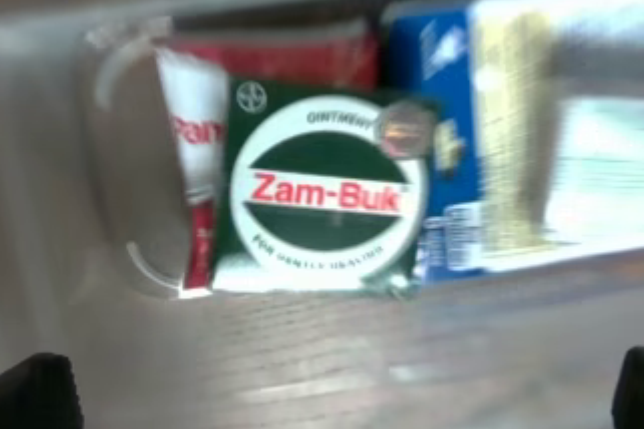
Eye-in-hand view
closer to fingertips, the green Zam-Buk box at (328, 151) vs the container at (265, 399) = green Zam-Buk box
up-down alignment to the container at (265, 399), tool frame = 14.6 cm down
